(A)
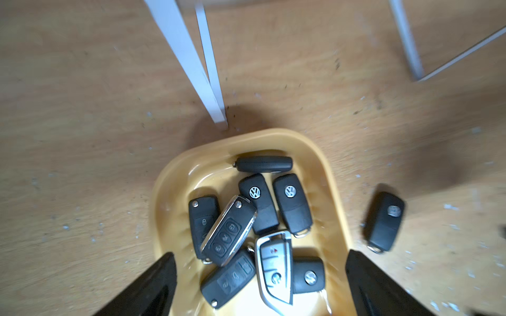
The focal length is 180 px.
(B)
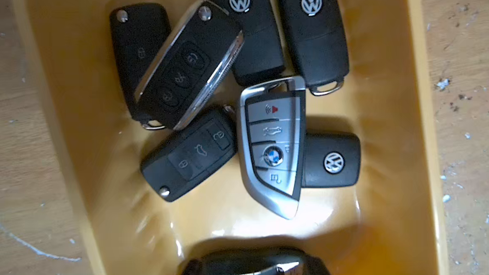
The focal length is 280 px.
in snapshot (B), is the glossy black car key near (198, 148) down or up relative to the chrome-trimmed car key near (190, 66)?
down
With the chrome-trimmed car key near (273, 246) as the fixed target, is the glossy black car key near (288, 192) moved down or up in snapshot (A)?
down
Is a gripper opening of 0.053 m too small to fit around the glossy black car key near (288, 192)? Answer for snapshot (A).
No.
